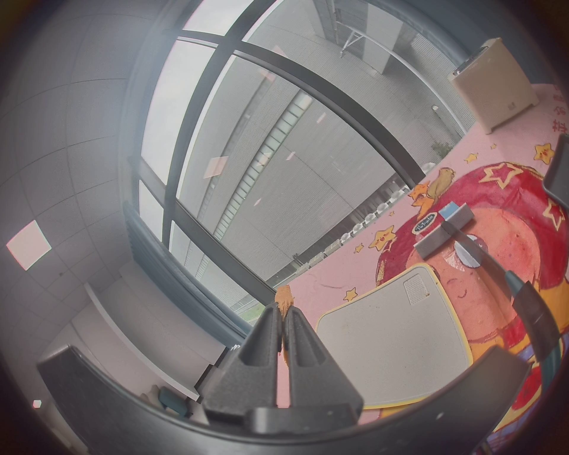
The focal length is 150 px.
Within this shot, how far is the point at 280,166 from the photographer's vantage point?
882 mm

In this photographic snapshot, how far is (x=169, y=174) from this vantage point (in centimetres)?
117.9

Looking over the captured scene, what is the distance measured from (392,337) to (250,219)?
108.2 centimetres

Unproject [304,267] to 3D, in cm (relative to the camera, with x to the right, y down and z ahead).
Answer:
(16.3, 31.0, 114.9)

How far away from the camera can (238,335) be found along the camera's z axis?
1.654 metres

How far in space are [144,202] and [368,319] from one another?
268.2 centimetres

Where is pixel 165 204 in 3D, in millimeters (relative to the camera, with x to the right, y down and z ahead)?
(-1178, -226, 1312)

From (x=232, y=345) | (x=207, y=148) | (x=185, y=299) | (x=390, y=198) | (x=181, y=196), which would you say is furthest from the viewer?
(x=232, y=345)

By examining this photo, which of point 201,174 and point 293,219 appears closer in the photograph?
point 293,219

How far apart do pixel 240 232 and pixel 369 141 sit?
109.0 centimetres

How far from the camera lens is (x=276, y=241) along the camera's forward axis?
114.2 cm

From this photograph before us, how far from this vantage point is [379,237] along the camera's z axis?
368 millimetres

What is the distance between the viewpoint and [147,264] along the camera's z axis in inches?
81.15

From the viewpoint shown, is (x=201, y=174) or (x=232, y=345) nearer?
(x=201, y=174)

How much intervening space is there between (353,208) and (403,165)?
35.3cm

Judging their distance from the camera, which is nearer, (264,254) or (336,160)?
(336,160)

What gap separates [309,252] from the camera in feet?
3.521

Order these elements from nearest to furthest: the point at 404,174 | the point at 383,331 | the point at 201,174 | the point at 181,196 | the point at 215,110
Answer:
1. the point at 383,331
2. the point at 404,174
3. the point at 215,110
4. the point at 201,174
5. the point at 181,196

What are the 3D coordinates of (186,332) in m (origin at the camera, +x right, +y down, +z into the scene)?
(-1.864, 2.035, 2.310)

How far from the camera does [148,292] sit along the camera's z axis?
2.329 m

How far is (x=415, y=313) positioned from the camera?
0.152 m

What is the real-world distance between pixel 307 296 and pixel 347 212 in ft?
1.912

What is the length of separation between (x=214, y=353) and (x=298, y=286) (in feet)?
10.431
